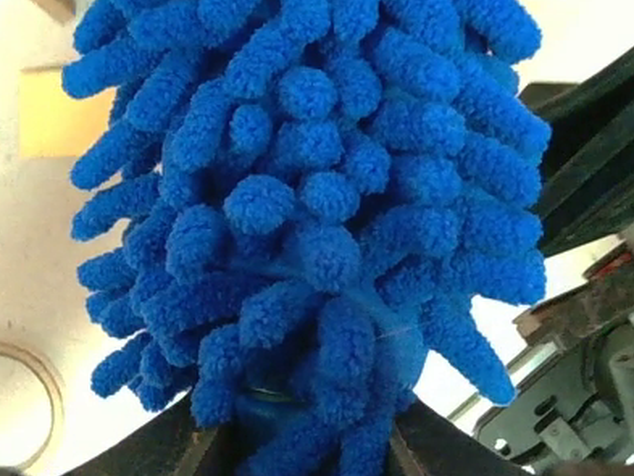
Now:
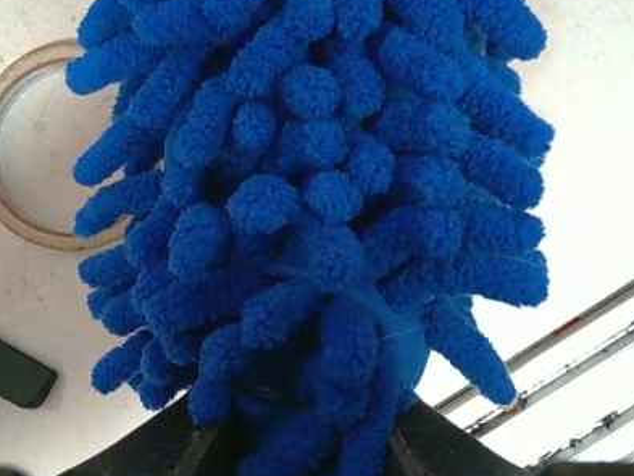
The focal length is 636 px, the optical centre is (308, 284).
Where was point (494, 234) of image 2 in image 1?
moved
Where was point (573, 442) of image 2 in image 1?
out of view
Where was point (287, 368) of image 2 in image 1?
moved
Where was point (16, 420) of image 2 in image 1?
out of view
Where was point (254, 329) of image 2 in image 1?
moved
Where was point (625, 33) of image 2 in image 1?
hidden
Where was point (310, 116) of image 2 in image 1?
moved
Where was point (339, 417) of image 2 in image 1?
moved
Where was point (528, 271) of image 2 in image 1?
moved
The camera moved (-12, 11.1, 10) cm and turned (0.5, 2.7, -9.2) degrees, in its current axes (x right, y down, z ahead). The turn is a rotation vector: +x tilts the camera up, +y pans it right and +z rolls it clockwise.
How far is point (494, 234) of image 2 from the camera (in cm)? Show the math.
In image 1: it moved, so can't triangulate
Depth ≈ 10.4 cm
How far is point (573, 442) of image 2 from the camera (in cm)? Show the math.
In image 1: out of view, so can't triangulate
Depth ≈ 28.9 cm
